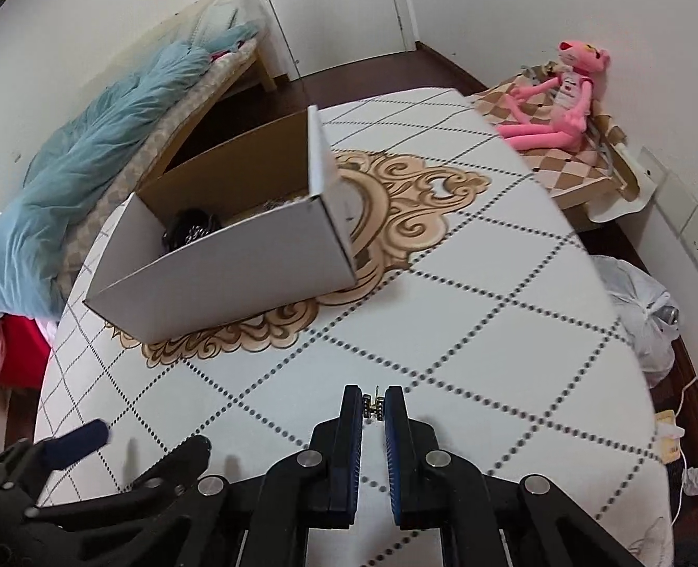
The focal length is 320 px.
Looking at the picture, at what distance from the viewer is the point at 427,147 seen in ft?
0.860

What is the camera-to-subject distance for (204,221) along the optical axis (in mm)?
258

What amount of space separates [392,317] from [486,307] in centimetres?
5.2

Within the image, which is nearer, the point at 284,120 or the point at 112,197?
the point at 284,120

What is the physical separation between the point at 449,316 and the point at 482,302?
2.1 centimetres

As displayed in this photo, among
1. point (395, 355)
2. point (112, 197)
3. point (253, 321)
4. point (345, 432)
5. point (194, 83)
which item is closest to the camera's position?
point (345, 432)

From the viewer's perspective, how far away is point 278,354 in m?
0.181

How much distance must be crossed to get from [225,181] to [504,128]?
618 mm

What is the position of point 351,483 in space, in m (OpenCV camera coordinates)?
(0.000, 0.046, 0.063)

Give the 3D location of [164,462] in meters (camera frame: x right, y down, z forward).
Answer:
(-0.084, 0.076, 0.110)

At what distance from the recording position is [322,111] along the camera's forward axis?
37.3 cm

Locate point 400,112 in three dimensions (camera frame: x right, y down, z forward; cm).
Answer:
(5.3, -19.1, 31.8)

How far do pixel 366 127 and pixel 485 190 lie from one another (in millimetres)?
161

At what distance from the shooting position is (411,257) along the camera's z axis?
0.641 feet

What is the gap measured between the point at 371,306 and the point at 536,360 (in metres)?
0.095

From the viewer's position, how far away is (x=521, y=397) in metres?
0.129

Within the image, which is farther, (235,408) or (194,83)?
(194,83)

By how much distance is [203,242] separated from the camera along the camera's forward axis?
14.8 cm

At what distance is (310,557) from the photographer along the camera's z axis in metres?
0.110

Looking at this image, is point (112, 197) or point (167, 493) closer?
point (167, 493)

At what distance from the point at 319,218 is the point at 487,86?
138.5cm

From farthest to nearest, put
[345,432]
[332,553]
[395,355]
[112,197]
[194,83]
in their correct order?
[194,83]
[112,197]
[395,355]
[332,553]
[345,432]

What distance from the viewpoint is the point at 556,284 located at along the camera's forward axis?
15.6 centimetres
